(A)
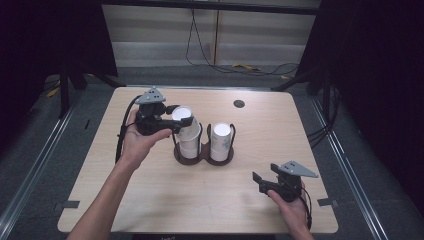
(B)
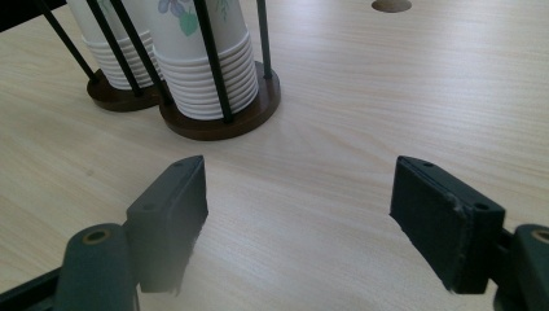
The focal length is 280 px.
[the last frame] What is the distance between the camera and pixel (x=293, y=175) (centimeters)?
19.2 centimetres

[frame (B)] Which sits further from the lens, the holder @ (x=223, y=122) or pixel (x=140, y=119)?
Pixel (x=140, y=119)

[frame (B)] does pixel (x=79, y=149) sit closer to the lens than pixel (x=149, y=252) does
No

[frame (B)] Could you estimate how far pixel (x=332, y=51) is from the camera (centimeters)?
29.8 centimetres

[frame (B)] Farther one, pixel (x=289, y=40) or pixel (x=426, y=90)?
Pixel (x=289, y=40)

